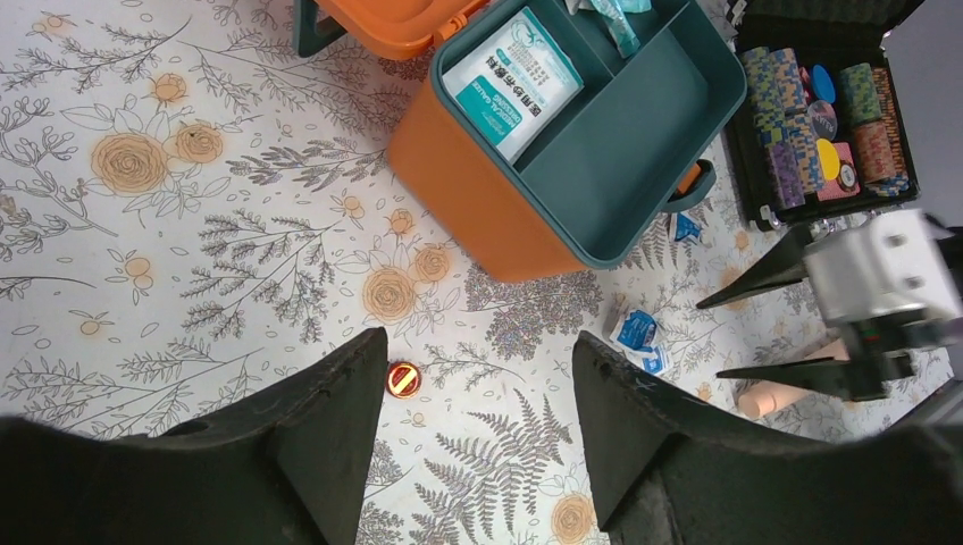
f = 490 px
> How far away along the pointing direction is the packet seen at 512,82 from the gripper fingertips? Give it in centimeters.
That'd be 19.3 centimeters.
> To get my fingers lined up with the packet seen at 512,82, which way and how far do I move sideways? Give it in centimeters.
1.9 centimeters to the right or so.
